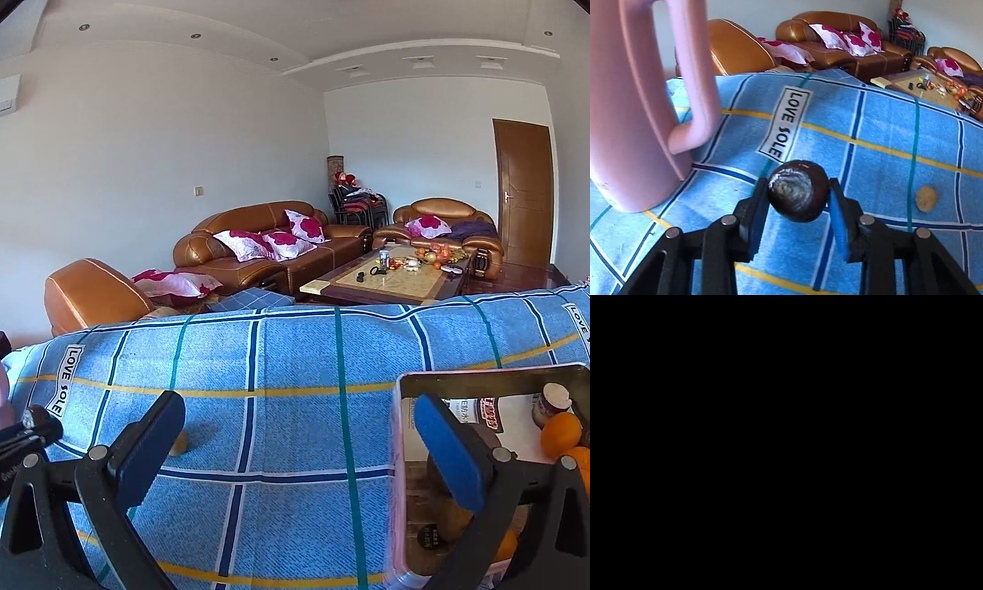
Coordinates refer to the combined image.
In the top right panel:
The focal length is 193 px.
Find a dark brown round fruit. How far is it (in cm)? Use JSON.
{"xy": [799, 191], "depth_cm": 10.2}
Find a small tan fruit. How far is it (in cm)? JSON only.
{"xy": [926, 198], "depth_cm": 15.3}
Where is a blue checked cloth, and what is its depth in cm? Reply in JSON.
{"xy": [882, 134], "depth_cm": 20.8}
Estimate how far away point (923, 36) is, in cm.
286.9
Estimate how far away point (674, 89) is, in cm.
29.8
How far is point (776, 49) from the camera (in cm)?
115.0
